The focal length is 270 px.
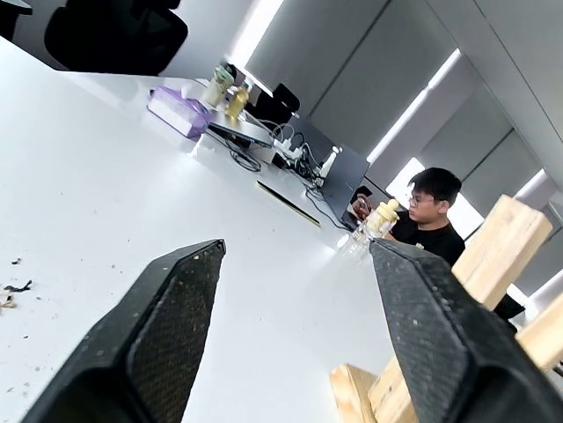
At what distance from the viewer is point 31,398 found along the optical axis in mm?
125

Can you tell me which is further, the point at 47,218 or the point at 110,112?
the point at 110,112

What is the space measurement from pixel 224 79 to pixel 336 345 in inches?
44.21

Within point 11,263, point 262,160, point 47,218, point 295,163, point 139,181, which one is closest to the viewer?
point 11,263

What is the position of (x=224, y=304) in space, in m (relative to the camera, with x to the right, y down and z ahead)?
(-0.065, 0.074, 0.261)

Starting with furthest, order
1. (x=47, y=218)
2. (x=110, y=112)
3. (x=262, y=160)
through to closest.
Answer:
1. (x=262, y=160)
2. (x=110, y=112)
3. (x=47, y=218)

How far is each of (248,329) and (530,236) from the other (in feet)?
0.774

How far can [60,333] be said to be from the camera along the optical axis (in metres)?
0.154

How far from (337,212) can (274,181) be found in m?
0.311

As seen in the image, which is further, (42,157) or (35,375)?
(42,157)

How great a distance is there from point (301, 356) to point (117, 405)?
251 mm

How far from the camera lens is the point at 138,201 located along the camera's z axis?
0.983 feet

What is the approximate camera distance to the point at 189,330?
73 millimetres

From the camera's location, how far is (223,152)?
69.5cm

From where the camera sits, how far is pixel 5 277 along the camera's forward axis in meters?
0.157

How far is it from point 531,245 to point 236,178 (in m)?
0.521

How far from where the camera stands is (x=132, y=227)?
26.1cm

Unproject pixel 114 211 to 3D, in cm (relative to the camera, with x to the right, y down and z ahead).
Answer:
(-17.2, -1.7, 26.2)

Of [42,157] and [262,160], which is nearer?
[42,157]

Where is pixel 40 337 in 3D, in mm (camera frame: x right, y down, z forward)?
(-138, 60, 147)

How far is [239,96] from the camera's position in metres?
1.109

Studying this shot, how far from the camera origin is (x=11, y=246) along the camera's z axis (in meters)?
0.173

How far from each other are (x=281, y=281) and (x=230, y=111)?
38.37 inches
